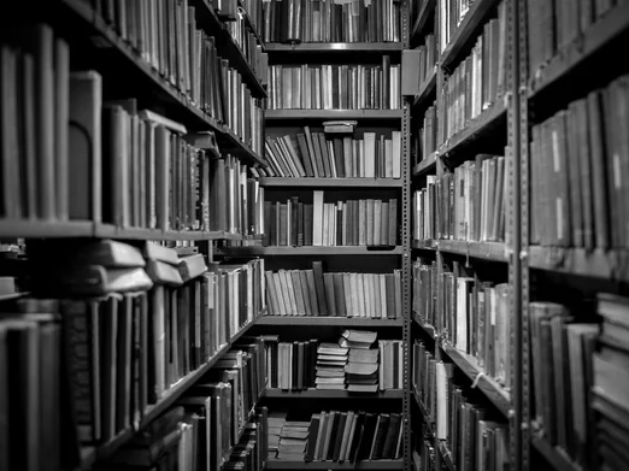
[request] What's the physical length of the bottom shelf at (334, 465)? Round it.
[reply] 0.7 m.
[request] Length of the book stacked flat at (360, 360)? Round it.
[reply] 0.3 m.
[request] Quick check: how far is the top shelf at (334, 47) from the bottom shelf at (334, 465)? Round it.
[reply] 2.1 m.
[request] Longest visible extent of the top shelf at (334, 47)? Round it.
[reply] 0.7 m.
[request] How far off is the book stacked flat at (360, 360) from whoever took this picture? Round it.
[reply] 4.3 m.
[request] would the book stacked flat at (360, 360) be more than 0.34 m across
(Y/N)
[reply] N.
